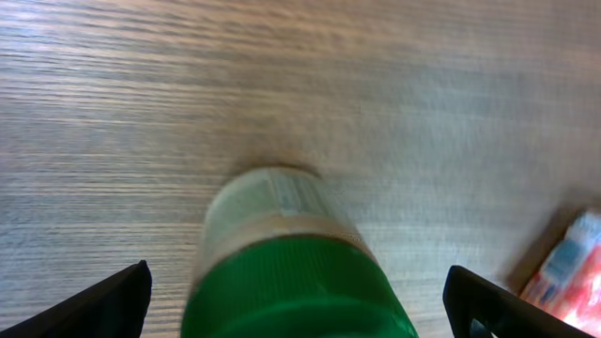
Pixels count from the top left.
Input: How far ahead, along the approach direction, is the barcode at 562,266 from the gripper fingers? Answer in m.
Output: Estimated 0.072 metres.
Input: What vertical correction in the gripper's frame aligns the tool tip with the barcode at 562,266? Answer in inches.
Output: You'd move 2.3 inches down.
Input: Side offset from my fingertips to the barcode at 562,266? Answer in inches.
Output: 6.3 inches right, more or less.
